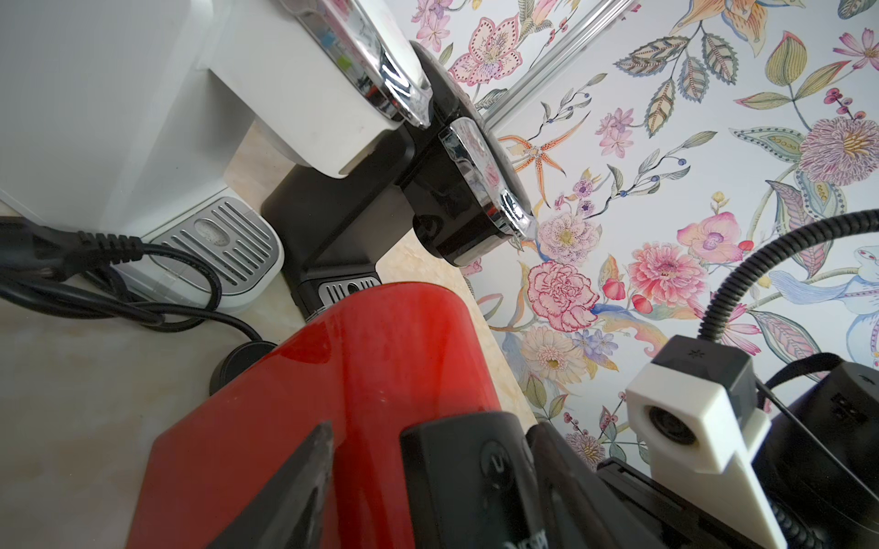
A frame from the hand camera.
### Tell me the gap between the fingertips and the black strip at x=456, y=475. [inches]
0.5 inches

